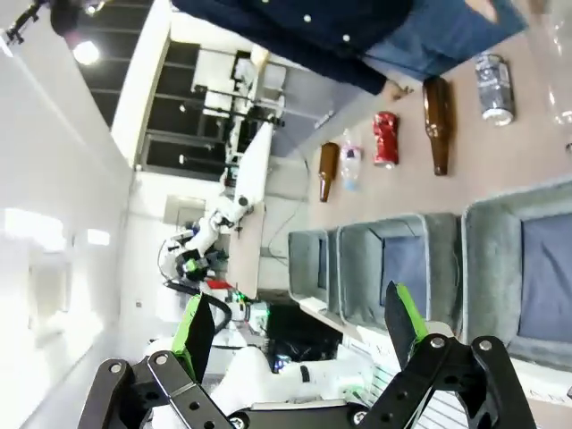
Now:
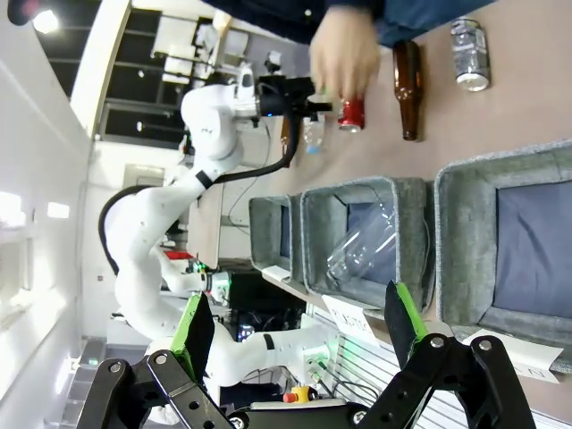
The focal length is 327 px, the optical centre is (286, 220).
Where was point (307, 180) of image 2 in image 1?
[344, 214]
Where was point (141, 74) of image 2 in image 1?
[182, 108]
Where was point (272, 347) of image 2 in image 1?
[307, 377]
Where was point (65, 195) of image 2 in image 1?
[106, 222]
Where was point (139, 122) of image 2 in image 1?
[181, 155]
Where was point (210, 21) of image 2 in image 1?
[248, 54]
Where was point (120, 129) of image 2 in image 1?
[161, 160]
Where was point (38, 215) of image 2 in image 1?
[78, 241]
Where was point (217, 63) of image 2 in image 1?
[256, 97]
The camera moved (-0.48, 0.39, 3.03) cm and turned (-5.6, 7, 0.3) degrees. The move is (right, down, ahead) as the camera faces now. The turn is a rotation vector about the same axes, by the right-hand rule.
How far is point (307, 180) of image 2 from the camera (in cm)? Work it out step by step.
Match in image 1: (344, 214)
Lens distortion: small
Corrected for the turn = (344, 214) rotated by (5.6, -7, -0.3) degrees = (304, 182)
Parallax in x = 304 - 307 = -3 px, too small to triangulate
Depth ≈ 92.3 cm
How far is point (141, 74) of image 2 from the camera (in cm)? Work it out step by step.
Match in image 1: (182, 108)
Lens distortion: too large to triangulate
Depth ≈ 520.2 cm
